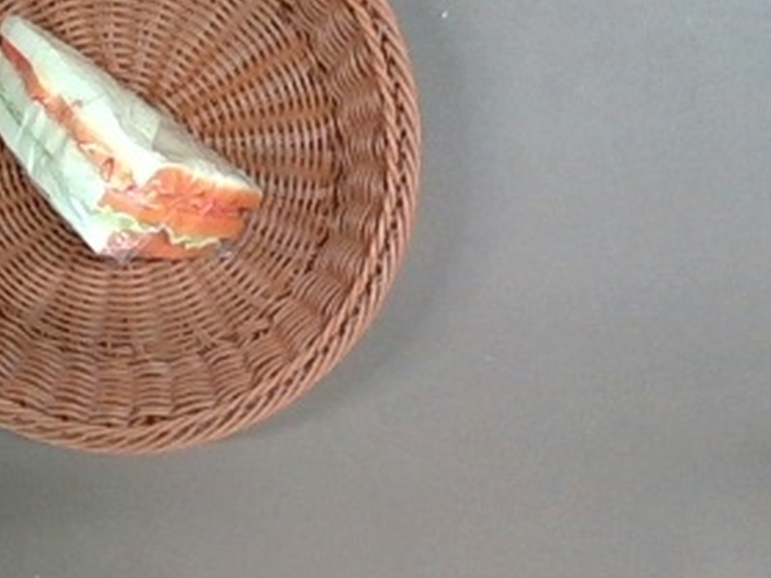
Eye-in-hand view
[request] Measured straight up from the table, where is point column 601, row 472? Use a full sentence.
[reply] Measured up from the table, point column 601, row 472 is at 0 cm.
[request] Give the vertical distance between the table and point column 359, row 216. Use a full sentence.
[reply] Measured up from the table, point column 359, row 216 is at 4 cm.
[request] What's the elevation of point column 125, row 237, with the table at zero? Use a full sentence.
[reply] Measured up from the table, point column 125, row 237 is at 13 cm.
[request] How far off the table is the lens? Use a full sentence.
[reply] The lens's height over the table is 57 cm.
